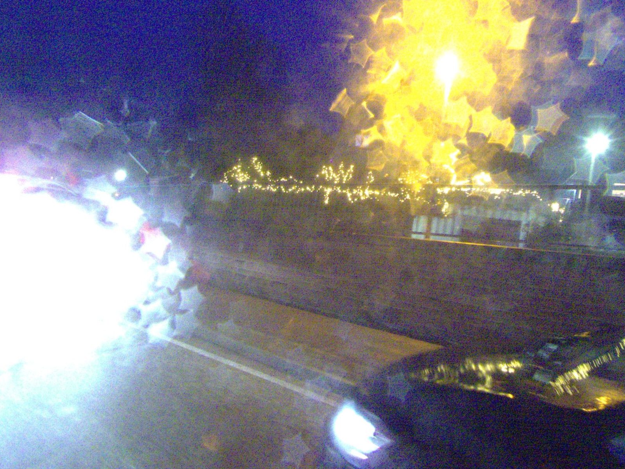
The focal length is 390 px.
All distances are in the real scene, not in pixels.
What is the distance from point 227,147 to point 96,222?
1315 inches

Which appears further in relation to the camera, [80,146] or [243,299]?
[243,299]

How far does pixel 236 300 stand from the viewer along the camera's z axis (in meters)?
9.00

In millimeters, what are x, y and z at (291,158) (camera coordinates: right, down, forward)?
(-1127, -4018, 21318)

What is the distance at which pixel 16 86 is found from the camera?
13.5 feet

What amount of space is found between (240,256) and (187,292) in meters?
1.62

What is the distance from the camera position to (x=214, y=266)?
10.00 m

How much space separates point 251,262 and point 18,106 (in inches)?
219

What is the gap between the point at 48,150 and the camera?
14.5ft

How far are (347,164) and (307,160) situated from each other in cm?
1120

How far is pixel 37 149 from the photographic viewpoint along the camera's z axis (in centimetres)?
436

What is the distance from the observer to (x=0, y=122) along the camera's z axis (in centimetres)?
404

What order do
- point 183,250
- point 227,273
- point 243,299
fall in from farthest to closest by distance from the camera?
point 183,250 > point 227,273 > point 243,299

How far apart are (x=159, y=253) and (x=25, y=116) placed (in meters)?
8.05

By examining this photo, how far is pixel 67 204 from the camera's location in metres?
4.66

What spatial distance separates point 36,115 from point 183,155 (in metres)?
33.1

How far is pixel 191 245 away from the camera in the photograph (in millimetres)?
10770

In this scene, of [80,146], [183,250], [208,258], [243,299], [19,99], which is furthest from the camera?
[183,250]

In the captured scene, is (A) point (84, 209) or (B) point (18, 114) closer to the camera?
(B) point (18, 114)

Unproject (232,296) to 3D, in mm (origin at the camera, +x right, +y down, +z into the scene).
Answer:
(-1881, 1396, 9143)

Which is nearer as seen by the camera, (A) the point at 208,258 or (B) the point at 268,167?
(A) the point at 208,258

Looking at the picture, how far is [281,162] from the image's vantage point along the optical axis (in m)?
21.3

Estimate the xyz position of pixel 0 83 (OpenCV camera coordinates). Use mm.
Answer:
(-3025, -1409, 3978)
